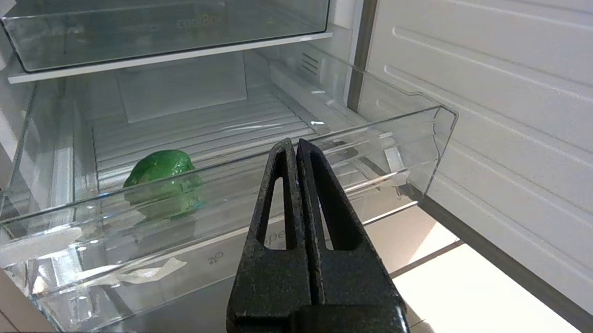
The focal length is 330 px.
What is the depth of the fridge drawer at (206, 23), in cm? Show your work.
Physical size: about 38.1 cm
Edge pixels: (2, 23), (326, 23)
Apparent size = 326 - 2 = 324 px
Distance from the camera = focal length * physical size / apparent size = 330 * 38.1 / 324 = 38.8 cm
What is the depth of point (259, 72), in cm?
61.6
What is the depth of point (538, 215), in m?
0.322
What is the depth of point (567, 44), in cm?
27.0
